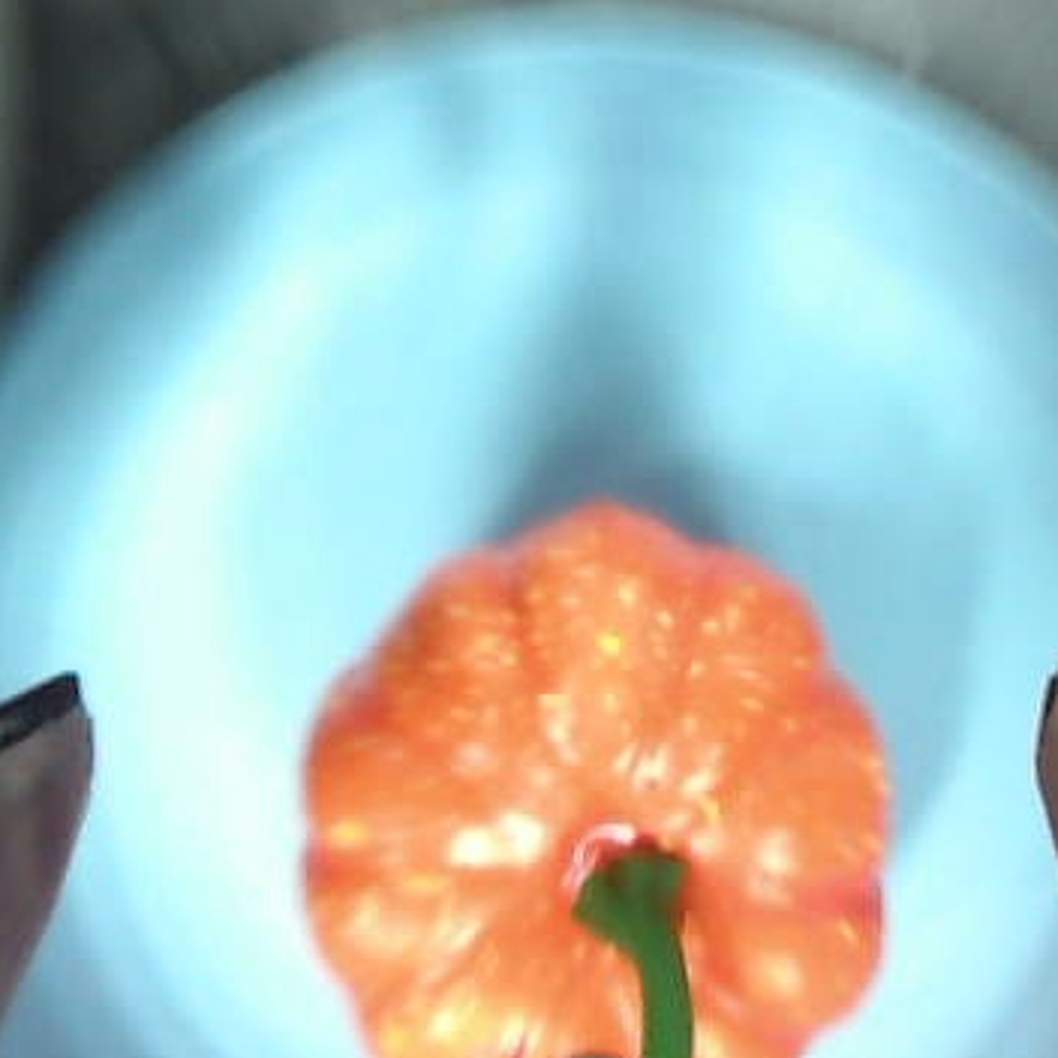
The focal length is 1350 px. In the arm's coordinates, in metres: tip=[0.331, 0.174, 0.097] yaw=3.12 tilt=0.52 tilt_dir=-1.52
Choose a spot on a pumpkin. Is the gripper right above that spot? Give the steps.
Pumpkin: at (599, 819)
Spot straight below the gripper: (578, 700)
Offset right in the picture ~ 0.002 m
Offset up in the picture ~ -0.014 m
Picture right, in the arm's axes = (cos(yaw), sin(yaw)) = (cos(3.12), sin(3.12)) = (-1.000, 0.022)
Picture up, in the arm's axes = (-sin(yaw), cos(yaw)) = (-0.022, -1.000)
Move = offset right * picture right + offset up * picture up = 0.002 * (-1.000, 0.022) + (-0.014) * (-0.022, -1.000) = (-0.002, 0.014) m
New position = tip + move = (0.331, 0.174) + (-0.002, 0.014) = (0.329, 0.188) m
Length of the move = sqrt((-0.002)**2 + 0.014**2) = 0.014 m
Lined up (within 0.02 m)? 0.014 < 0.02, so yes
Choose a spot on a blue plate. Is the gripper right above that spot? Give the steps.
Blue plate: at (341, 335)
Spot straight below the gripper: (578, 700)
Offset right in the picture ~ -0.041 m
Offset up in the picture ~ 0.056 m
Picture right, in the arm's axes = (cos(yaw), sin(yaw)) = (cos(3.12), sin(3.12)) = (-1.000, 0.022)
Picture up, in the arm's axes = (-sin(yaw), cos(yaw)) = (-0.022, -1.000)
Move = offset right * picture right + offset up * picture up = -0.041 * (-1.000, 0.022) + 0.056 * (-0.022, -1.000) = (0.040, -0.057) m
New position = tip + move = (0.331, 0.174) + (0.040, -0.057) = (0.371, 0.117) m
Length of the move = sqrt(0.040**2 + (-0.057)**2) = 0.070 m
Lined up (within 0.02 m)? 0.070 >= 0.02, so no
